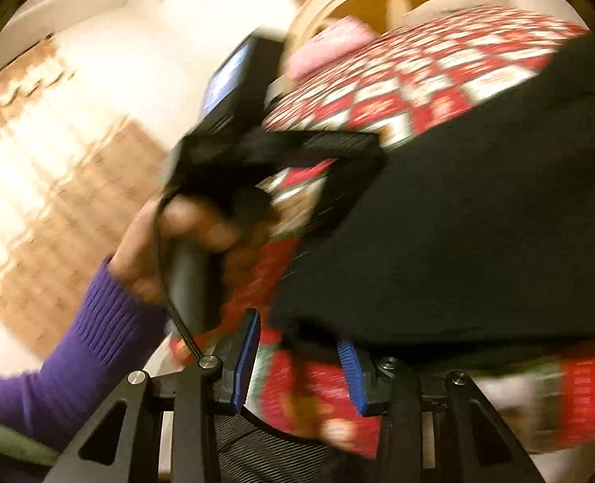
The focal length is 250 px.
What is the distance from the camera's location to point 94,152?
102.5 cm

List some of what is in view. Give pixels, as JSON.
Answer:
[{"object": "purple knit sleeve", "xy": [84, 335]}]

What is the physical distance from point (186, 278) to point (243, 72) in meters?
0.127

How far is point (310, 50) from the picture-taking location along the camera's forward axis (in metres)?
1.136

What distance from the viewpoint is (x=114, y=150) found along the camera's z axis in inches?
44.44

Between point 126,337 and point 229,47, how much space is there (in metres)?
2.228

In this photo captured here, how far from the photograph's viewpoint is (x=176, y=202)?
0.401 ft

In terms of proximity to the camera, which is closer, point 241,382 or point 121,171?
point 241,382

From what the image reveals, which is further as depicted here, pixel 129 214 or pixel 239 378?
pixel 129 214

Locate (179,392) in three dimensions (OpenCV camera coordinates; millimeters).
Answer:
(-36, 45, 58)

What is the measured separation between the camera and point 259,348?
159 mm

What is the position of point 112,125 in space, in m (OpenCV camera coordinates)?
(-1.169, -0.756, 1.106)

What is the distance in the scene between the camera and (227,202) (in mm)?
145

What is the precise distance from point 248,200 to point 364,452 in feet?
0.508

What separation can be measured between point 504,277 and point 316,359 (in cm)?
10.5

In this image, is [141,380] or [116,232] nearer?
[141,380]

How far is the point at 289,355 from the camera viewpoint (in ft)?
0.458

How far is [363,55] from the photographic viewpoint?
79.0 centimetres
